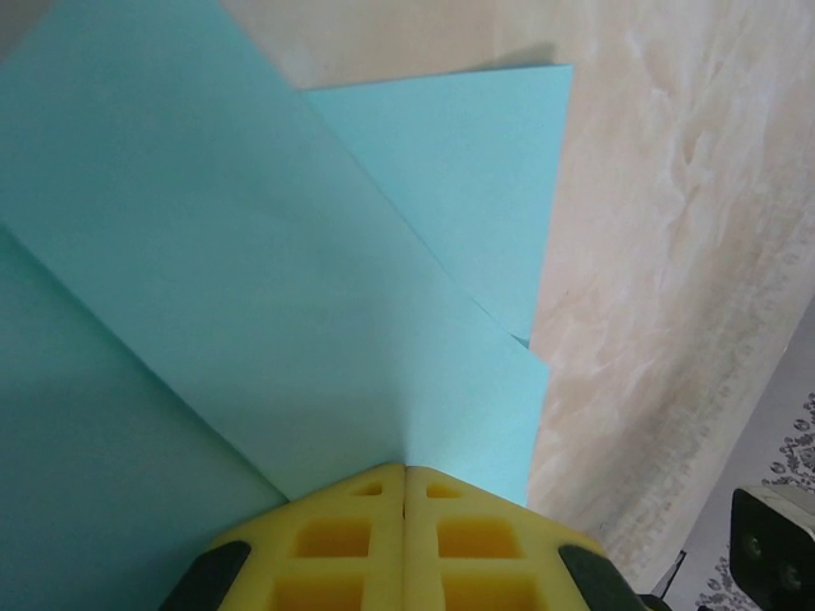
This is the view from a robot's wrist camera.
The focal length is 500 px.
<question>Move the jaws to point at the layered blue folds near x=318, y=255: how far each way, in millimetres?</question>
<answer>11 to the left / 51 up</answer>
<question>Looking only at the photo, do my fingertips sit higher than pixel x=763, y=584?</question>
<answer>yes</answer>
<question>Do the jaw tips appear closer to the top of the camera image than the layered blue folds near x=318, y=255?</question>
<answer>no</answer>
